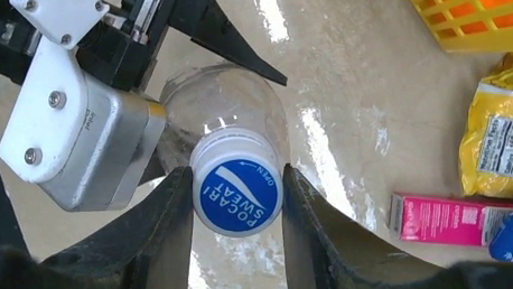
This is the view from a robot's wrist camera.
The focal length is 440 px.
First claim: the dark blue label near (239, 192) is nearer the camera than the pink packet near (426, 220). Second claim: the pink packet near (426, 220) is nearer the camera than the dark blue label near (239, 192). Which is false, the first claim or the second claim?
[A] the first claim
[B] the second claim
[B]

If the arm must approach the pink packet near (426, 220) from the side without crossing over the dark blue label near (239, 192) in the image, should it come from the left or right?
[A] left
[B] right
[B]

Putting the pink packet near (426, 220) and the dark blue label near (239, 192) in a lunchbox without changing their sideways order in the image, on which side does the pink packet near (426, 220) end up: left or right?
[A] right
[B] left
[A]

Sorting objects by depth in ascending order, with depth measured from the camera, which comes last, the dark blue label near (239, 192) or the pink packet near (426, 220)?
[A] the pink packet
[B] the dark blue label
[A]

